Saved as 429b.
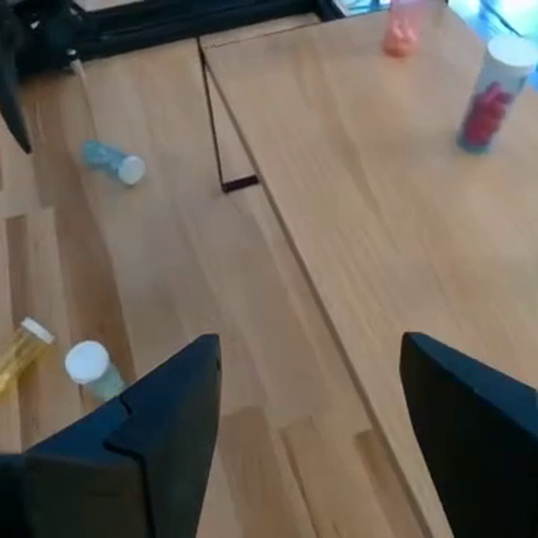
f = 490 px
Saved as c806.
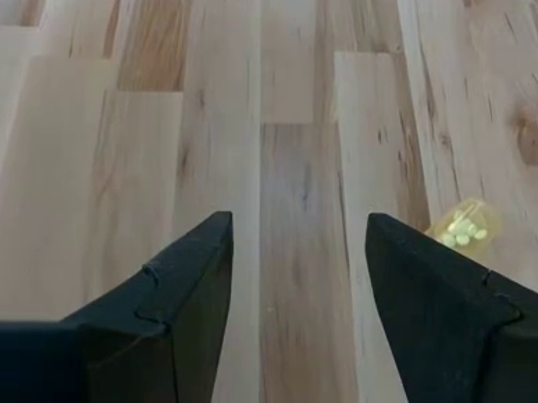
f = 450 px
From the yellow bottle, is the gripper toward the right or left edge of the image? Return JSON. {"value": "left"}
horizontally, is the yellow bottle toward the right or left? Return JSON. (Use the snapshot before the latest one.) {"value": "left"}
